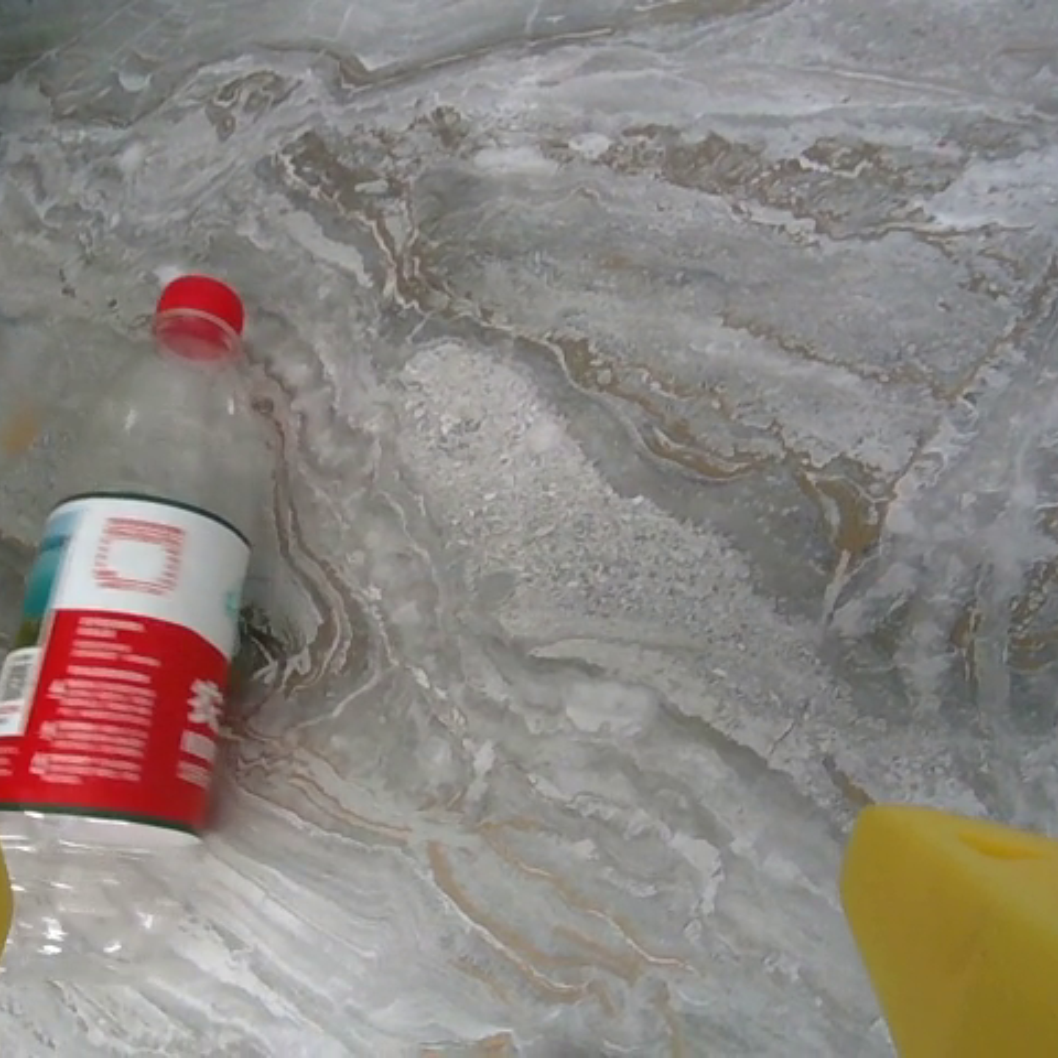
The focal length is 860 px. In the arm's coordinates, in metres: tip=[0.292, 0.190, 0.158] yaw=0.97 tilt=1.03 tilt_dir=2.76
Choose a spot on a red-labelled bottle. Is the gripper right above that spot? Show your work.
Red-labelled bottle: at (115, 664)
Going straight down, the gripper lands at: (626, 960)
Gap right in the image ≈ -0.117 m
Gap up in the image ≈ 0.071 m
Image right, in the arm's axes = (cos(yaw), sin(yaw)) = (cos(0.97), sin(0.97)) = (0.565, 0.825)
Image up, in the arm's axes = (-sin(yaw), cos(yaw)) = (-0.825, 0.565)
Move = gap right × image right + gap up × image up = -0.117 × (0.565, 0.825) + 0.071 × (-0.825, 0.565) = (-0.125, -0.056) m
Target = tip + move = (0.292, 0.190) + (-0.125, -0.056) = (0.167, 0.134) m
Distance to move = √((-0.125)² + (-0.056)²) = 0.137 m
Lined up (within 0.02 m)? 0.137 ≥ 0.02, so no
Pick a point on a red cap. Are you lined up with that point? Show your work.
Red cap: at (197, 300)
Going straight down, the gripper lands at: (626, 960)
Gap right in the image ≈ -0.118 m
Gap up in the image ≈ 0.218 m
Image right, in the arm's axes = (cos(yaw), sin(yaw)) = (cos(0.97), sin(0.97)) = (0.565, 0.825)
Image up, in the arm's axes = (-sin(yaw), cos(yaw)) = (-0.825, 0.565)
Move = gap right × image right + gap up × image up = -0.118 × (0.565, 0.825) + 0.218 × (-0.825, 0.565) = (-0.247, 0.026) m
Target = tip + move = (0.292, 0.190) + (-0.247, 0.026) = (0.045, 0.216) m
Distance to move = √((-0.247)² + 0.026²) = 0.248 m
Lined up (within 0.02 m)? 0.248 ≥ 0.02, so no
